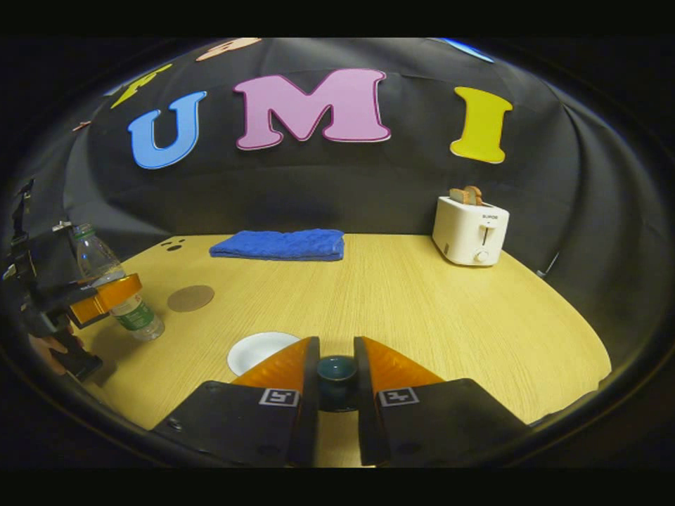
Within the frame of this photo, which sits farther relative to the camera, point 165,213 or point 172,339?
point 165,213

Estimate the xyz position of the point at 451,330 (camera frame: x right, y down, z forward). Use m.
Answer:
(0.156, 0.116, 0.240)

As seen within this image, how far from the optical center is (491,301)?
28.7 cm

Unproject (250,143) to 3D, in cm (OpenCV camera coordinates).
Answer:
(-20.4, -30.5, 40.6)

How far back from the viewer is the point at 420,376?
0.263 ft

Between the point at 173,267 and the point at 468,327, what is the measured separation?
64.6 centimetres

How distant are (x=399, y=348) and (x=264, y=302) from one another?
0.215 m

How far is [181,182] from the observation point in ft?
1.519

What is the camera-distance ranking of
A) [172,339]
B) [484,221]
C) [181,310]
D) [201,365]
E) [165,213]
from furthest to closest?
[165,213] > [484,221] > [181,310] > [172,339] > [201,365]

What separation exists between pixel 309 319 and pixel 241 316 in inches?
4.10

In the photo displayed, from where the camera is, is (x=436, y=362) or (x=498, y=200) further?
(x=498, y=200)

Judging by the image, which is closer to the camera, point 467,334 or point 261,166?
point 467,334

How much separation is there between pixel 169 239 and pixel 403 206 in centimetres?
79.9

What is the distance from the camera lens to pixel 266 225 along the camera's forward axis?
571 mm

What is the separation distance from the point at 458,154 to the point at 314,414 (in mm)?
571

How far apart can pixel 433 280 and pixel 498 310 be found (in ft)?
0.479

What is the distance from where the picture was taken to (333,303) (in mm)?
312

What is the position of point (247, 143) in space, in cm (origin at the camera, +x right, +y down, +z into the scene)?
(-21.1, -30.6, 40.4)

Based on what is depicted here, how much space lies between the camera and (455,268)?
0.401 meters

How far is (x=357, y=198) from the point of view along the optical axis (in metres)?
0.508

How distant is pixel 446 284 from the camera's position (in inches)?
13.70

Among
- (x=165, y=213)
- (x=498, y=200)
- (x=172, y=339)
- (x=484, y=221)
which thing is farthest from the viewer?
(x=165, y=213)

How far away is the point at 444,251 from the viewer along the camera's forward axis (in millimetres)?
431
